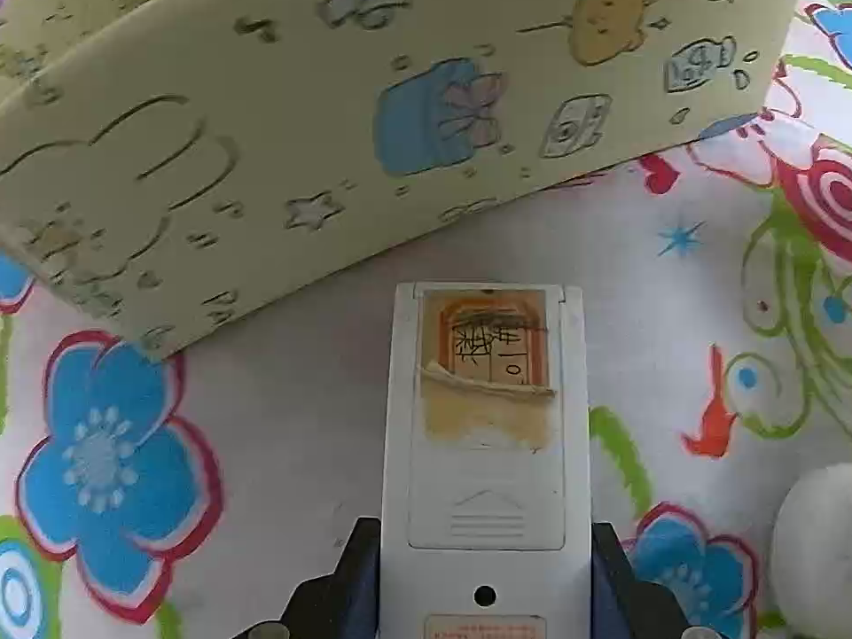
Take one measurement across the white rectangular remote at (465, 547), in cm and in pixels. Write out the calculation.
True size ≈ 4.3 cm
Opposite edges: (382, 546), (590, 549)
Size in pixels = sqrt((590 - 382)^2 + (549 - 546)^2) = 208 px
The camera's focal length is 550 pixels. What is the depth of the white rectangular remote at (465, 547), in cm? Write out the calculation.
Depth = focal length * true size / size in pixels = 550 * 4.3 / 208 = 11.4 cm
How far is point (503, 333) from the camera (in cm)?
12.0
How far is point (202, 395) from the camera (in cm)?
14.2
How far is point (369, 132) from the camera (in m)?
0.099
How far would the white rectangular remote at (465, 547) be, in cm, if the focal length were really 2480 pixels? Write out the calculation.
Depth = focal length * true size / size in pixels = 2480 * 4.3 / 208 = 51.3 cm
